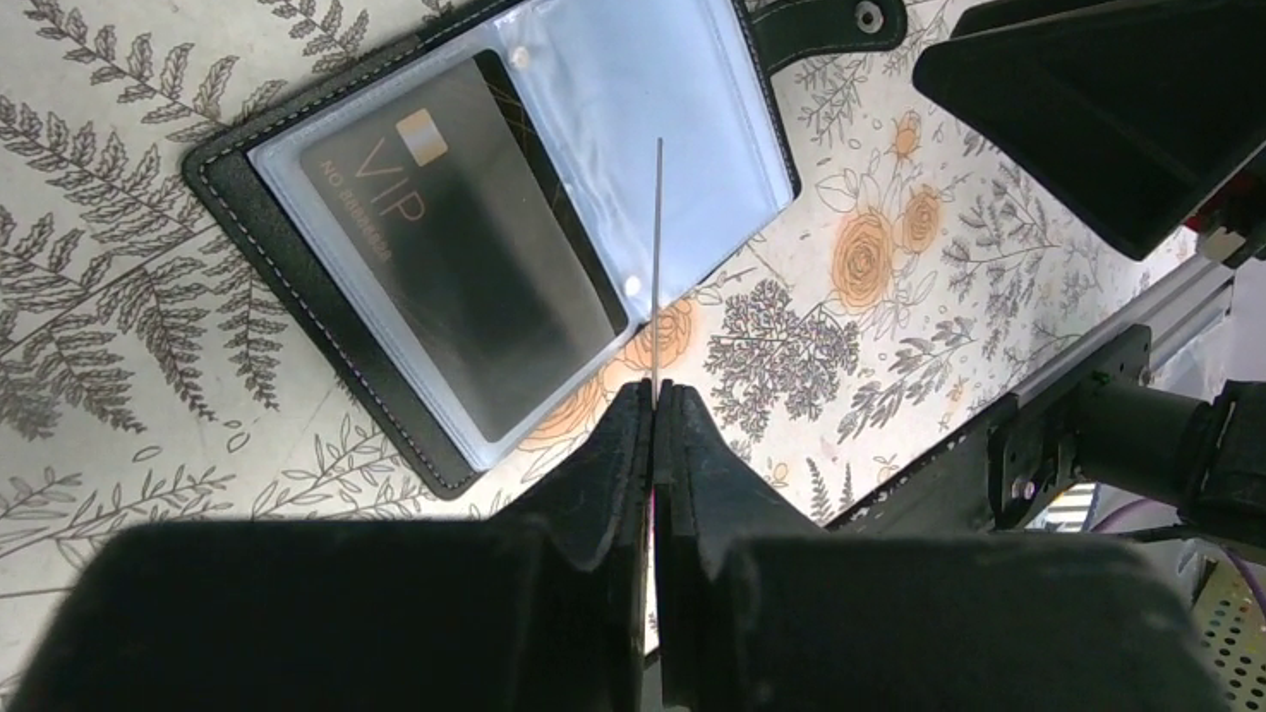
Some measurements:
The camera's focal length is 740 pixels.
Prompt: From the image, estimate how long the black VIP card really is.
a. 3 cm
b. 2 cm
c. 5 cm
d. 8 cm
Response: d

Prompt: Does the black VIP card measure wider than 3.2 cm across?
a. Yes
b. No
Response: a

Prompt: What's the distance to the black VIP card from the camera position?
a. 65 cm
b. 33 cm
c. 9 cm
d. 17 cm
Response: d

